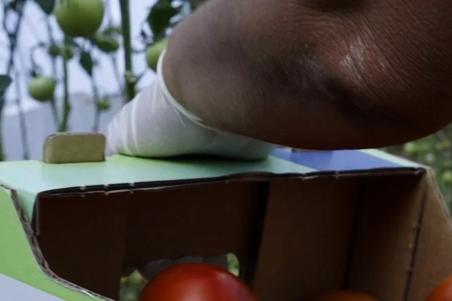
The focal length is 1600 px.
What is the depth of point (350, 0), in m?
0.700
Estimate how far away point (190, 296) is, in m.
0.874
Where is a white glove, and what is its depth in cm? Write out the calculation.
Pixel: (172, 130)
Edge pixels: (115, 116), (270, 152)
Span in pixels = √((270 - 115)² + (152 - 116)²) = 159 px
Physical span ≈ 8.9 cm
Depth = focal length × physical span / span in pixels = 1600 × 8.9 / 159 = 89.6 cm
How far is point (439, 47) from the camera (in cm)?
67.9
